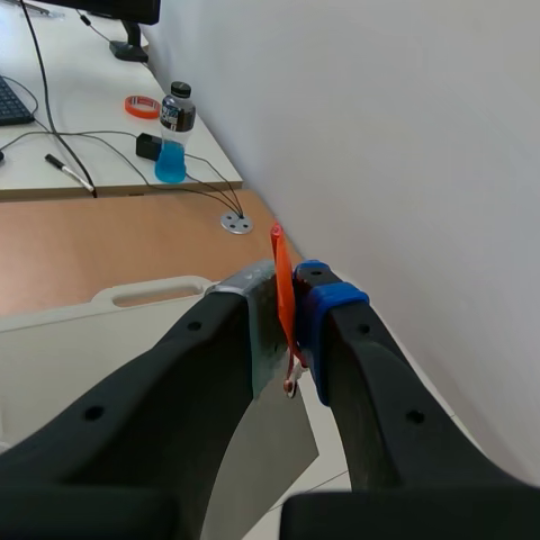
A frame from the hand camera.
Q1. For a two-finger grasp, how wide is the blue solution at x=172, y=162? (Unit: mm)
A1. My estimate is 60mm.

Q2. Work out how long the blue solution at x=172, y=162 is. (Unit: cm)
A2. Best guess, 8.9cm.

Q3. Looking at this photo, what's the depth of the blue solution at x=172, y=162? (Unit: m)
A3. 0.970m from the camera.

